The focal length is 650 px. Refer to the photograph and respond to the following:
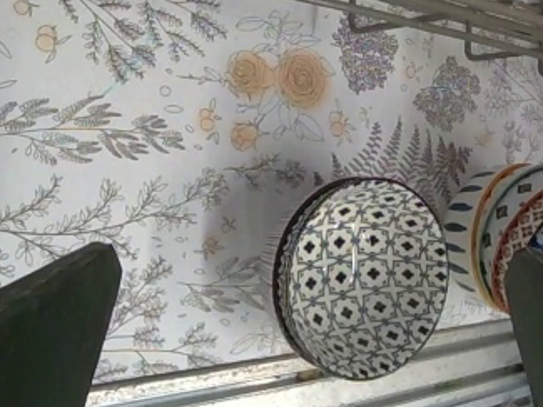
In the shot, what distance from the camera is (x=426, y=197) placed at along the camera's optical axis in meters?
0.494

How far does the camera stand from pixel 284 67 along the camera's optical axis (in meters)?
0.418

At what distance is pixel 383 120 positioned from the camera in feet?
1.527

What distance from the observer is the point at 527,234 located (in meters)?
0.404

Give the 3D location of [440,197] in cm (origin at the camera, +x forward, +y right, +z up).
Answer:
(50.2, 13.3, 0.5)

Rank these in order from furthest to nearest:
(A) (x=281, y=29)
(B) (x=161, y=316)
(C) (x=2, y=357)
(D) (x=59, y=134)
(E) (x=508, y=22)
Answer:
(A) (x=281, y=29), (B) (x=161, y=316), (D) (x=59, y=134), (E) (x=508, y=22), (C) (x=2, y=357)

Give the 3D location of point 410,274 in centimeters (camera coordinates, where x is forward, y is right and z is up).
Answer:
(39.9, 8.6, -4.3)

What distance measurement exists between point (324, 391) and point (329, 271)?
122 millimetres

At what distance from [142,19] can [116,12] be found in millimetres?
15

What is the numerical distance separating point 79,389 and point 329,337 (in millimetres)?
249

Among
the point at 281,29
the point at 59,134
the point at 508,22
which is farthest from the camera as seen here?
the point at 281,29

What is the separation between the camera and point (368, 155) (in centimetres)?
46.0

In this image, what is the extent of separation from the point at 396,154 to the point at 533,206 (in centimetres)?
10.8

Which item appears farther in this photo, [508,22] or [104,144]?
[104,144]

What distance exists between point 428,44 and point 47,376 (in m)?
0.427

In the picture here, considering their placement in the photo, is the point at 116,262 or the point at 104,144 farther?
the point at 104,144

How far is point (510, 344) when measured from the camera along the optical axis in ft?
1.843

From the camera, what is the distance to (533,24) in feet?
1.025

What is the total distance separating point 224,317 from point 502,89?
306mm

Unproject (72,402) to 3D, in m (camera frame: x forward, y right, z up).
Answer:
(0.130, -0.038, -0.038)

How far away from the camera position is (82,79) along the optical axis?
0.353 meters

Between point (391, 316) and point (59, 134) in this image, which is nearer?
point (59, 134)

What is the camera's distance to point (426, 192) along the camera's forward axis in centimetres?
49.3
